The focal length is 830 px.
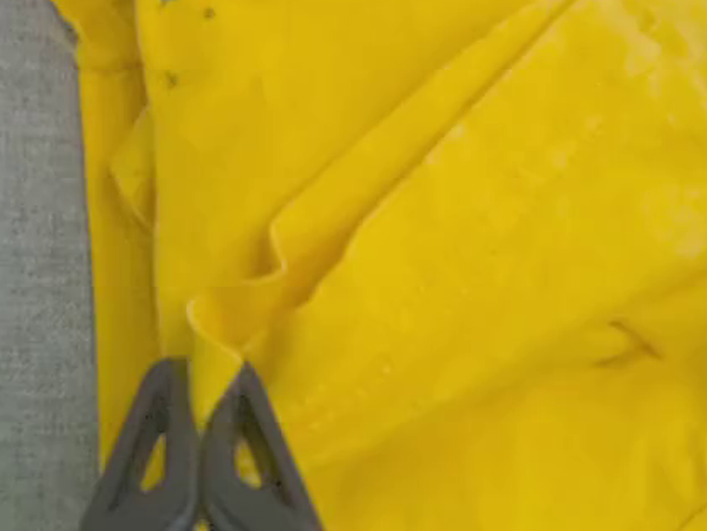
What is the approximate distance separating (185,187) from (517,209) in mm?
53

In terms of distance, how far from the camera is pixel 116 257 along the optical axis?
0.137 metres

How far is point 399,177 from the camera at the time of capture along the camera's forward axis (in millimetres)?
138

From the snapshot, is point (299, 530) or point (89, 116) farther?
point (89, 116)

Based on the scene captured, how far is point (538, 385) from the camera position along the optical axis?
153 millimetres

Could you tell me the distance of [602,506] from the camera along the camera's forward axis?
0.500 feet

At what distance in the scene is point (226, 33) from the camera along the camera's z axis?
0.462ft

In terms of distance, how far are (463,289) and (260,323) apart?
1.29 inches

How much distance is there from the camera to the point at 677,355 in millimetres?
169

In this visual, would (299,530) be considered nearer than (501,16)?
Yes

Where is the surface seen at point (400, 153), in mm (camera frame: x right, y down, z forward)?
(7, -18, 140)

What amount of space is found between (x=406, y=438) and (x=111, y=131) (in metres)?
0.074

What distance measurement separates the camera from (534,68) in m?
0.151

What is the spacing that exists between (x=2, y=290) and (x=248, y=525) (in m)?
0.073

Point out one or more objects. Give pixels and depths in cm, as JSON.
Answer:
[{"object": "cloth", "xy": [612, 340], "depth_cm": 15.8}]

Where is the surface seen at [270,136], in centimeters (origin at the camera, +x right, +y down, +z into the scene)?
(-1.4, -2.1, 13.7)

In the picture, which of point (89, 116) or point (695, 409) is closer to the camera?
point (89, 116)

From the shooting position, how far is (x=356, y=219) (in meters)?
0.133
